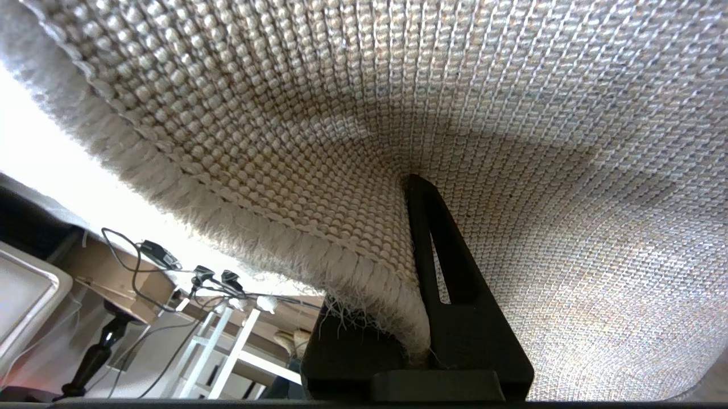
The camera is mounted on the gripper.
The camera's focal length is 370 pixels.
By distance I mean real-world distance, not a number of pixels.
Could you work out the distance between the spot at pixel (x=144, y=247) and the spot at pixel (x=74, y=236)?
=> Somewhere around 0.242m.
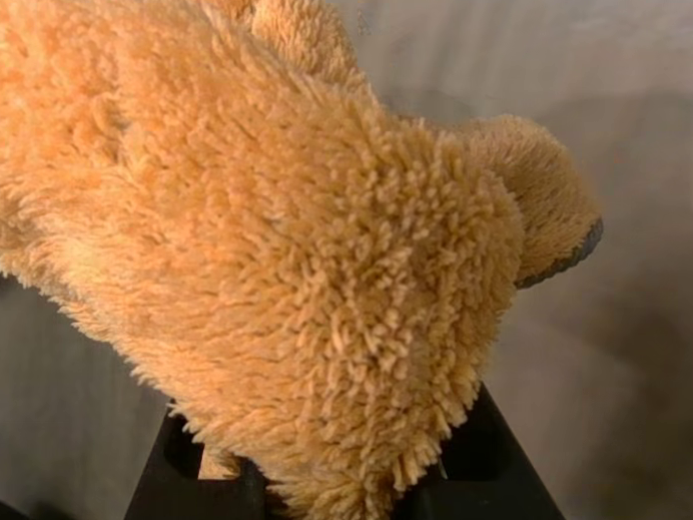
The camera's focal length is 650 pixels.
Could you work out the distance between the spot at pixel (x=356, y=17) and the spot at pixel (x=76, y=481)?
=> Somewhere around 0.418m.
